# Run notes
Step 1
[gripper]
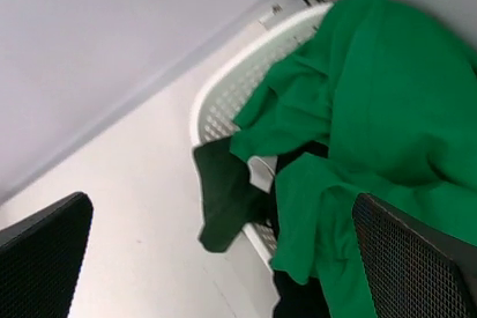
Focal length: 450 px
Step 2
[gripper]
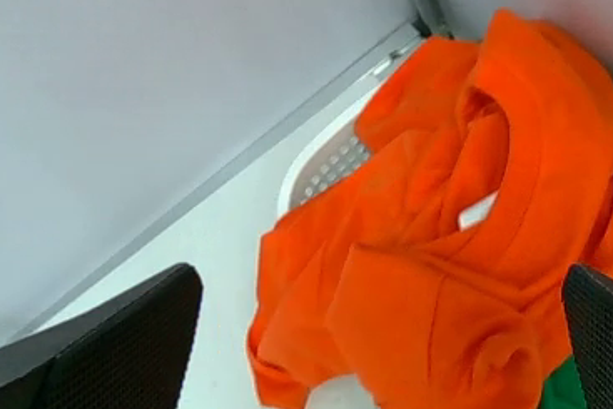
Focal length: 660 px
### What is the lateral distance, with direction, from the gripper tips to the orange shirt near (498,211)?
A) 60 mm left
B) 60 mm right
B

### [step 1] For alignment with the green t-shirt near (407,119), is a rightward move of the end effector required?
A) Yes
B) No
A

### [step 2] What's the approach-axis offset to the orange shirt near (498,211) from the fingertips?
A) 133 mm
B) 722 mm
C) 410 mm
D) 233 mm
A

